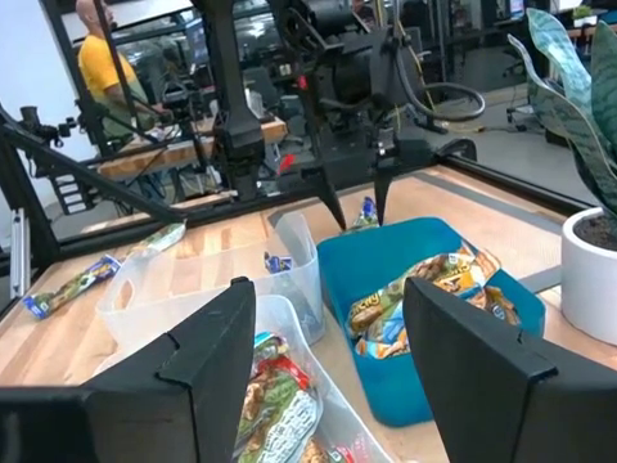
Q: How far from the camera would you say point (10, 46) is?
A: Estimated at 119.3 inches.
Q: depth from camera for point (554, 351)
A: Estimated at 2.7 inches.
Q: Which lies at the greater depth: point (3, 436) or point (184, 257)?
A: Point (184, 257) is further.
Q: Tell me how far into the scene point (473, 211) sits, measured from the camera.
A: 22.5 inches.
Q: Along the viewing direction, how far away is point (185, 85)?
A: I'd say 61.2 inches.
